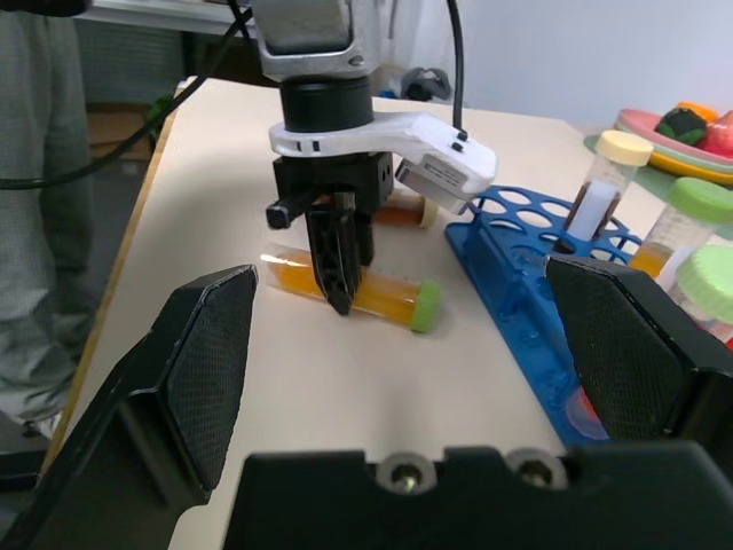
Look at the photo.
> Guess how far the point at (430,185) is from the lens.
a. 0.23 m
b. 0.16 m
c. 0.11 m
a.
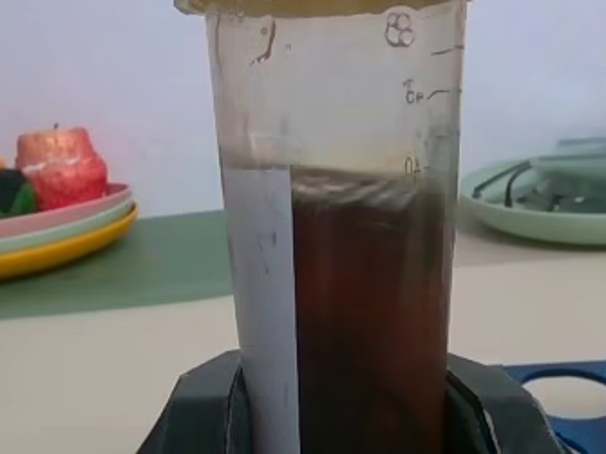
> Guess how far the point at (257,94) is from the lens.
a. 0.16 m
b. 0.07 m
b.
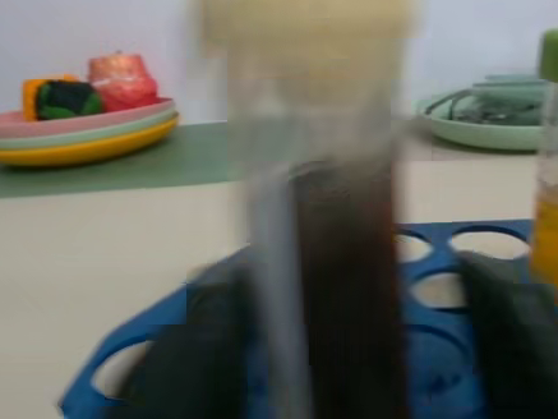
> Guess how far the point at (336,205) is from the lens.
a. 0.13 m
b. 0.08 m
b.
